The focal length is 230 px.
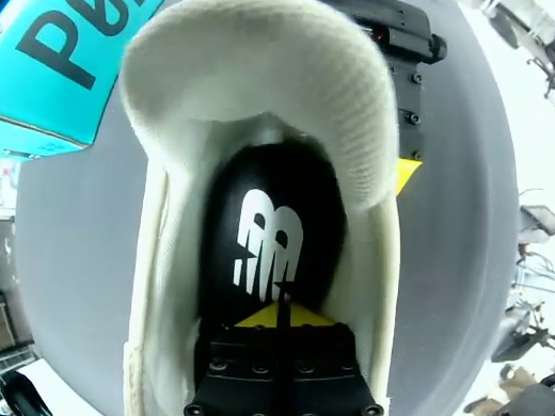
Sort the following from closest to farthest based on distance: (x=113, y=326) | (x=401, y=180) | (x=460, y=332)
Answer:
(x=401, y=180), (x=460, y=332), (x=113, y=326)

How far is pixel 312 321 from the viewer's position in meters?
0.09

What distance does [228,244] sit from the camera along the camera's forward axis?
0.324 feet

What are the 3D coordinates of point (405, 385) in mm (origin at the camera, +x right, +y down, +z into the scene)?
(100, 140, 115)

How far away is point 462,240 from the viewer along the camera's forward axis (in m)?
0.12

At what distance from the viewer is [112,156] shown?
153 millimetres

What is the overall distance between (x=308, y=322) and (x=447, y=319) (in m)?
0.12

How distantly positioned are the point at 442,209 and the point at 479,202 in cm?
4.1

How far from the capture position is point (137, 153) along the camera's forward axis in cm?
14.9

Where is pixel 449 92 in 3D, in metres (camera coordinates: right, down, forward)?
(0.138, -0.097, 0.125)

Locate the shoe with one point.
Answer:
[254,63]

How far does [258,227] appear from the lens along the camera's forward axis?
0.10 meters

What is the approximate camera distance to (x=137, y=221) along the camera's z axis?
14.6cm

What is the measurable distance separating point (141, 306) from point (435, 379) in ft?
0.70

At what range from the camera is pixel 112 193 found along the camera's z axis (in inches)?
5.94

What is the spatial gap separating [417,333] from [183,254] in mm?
156

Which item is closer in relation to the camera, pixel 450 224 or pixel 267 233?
pixel 267 233

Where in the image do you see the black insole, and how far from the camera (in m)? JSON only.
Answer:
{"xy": [269, 224], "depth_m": 0.097}

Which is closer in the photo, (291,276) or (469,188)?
(291,276)
